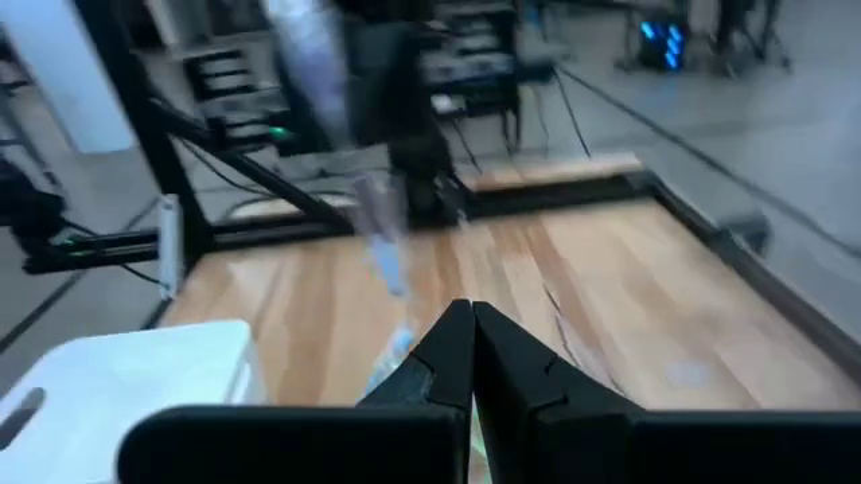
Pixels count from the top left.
1. Give the straight-line distance between the blurred toothbrush @ (386, 264) and the tool tip. No need to be exact. Reply in plain English.
Approximately 6in.
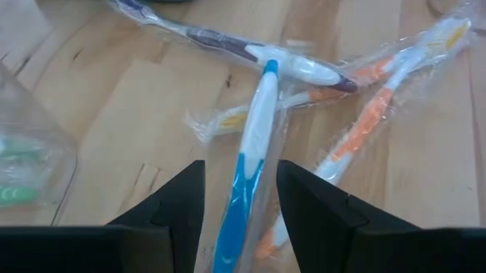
2. Give the straight-line distance between the blue toothbrush @ (250, 153) and the tool tip. No need to be exact. Reply in plain English.
Approximately 1in.
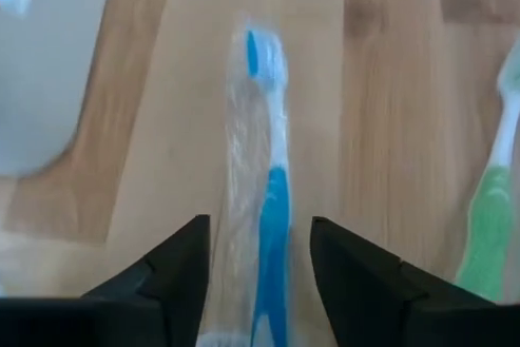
3. Give the straight-line distance between the green toothbrush @ (493, 207) and the tool tip. No need to be exact. Reply in plain English.
Approximately 3in.
